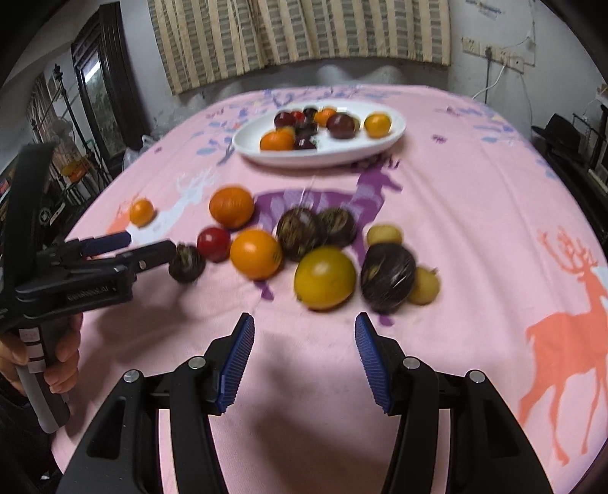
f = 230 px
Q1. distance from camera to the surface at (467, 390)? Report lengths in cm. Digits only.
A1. 5.5

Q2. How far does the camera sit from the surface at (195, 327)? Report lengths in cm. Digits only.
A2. 15.6

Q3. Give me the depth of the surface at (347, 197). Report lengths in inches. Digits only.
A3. 8.8

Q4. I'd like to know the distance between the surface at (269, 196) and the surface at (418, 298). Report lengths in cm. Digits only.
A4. 18.0

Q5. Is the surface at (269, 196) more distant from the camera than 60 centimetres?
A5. No.

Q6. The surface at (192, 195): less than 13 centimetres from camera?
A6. No.

